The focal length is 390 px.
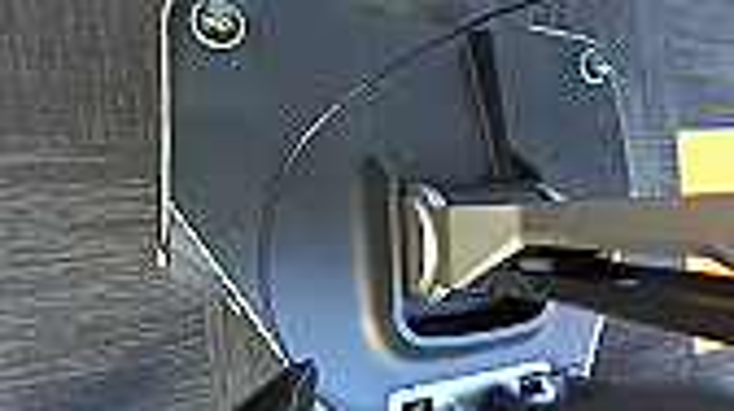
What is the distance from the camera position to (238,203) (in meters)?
0.413

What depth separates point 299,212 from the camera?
16.98 inches

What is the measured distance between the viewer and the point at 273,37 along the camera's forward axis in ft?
1.501

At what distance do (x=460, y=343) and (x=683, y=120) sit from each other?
1.065 meters

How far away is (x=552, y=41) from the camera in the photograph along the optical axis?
0.610 metres

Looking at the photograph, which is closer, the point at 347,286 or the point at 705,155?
the point at 347,286

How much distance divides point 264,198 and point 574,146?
465mm

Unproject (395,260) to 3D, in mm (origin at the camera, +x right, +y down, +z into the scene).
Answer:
(36, 48, 426)

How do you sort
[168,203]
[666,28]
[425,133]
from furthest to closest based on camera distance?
[666,28], [425,133], [168,203]

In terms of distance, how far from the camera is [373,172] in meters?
0.466

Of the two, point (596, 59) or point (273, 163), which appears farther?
point (596, 59)

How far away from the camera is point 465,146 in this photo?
0.554 metres

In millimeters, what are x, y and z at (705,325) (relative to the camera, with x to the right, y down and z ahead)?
(212, 67, 240)

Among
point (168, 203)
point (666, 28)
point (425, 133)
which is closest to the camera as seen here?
point (168, 203)

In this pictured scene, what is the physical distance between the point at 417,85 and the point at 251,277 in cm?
35.2

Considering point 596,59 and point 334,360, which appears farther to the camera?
point 596,59

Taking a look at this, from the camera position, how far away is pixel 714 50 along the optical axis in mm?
1090

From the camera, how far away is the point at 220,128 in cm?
41.9

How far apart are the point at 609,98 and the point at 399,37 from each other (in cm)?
35.7

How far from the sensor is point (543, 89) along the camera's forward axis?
0.589 m

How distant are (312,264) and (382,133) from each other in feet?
0.661

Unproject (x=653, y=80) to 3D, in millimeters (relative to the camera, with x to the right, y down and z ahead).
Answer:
(772, -359, 1030)

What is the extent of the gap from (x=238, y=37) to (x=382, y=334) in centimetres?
36.8
